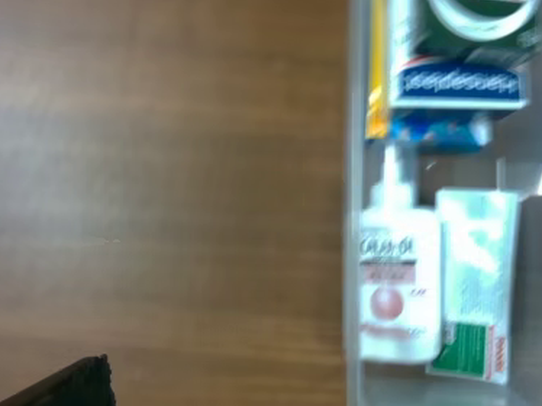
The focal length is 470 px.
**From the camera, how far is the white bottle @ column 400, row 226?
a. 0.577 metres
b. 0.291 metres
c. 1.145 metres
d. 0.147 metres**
b. 0.291 metres

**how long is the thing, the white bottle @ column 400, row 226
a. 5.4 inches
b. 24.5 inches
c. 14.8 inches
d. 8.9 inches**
a. 5.4 inches

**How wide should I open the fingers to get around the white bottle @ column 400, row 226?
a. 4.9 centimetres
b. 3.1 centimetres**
a. 4.9 centimetres

